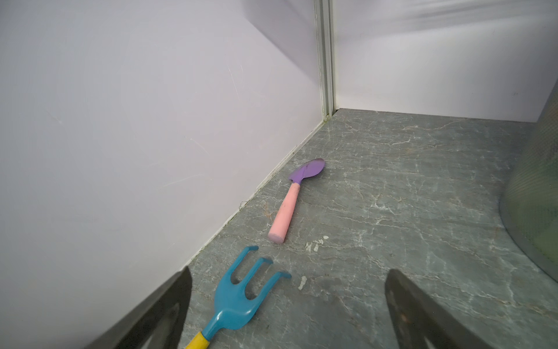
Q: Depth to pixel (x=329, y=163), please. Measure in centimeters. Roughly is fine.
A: Looks like 42 cm.
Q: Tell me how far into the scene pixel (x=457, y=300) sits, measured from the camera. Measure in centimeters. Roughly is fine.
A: Estimated at 21 cm.
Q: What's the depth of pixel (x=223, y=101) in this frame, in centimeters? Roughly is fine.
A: It's roughly 35 cm from the lens.
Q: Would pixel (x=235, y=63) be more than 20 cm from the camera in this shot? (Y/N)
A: Y
